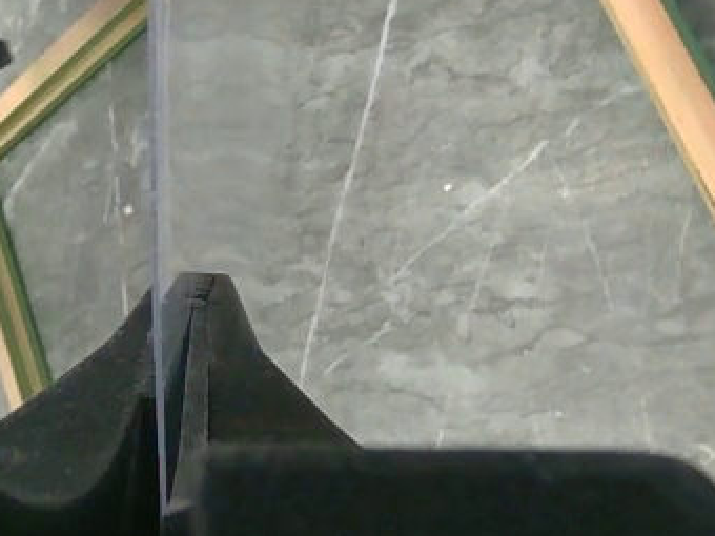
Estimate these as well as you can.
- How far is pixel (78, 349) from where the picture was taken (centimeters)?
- 54.4cm.
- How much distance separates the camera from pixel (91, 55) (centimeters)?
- 50.6cm.
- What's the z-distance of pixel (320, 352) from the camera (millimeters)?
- 440mm.
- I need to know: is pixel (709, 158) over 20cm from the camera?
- Yes.
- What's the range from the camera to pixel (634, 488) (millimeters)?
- 35mm.
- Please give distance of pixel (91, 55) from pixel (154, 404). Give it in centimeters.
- 45.8cm.
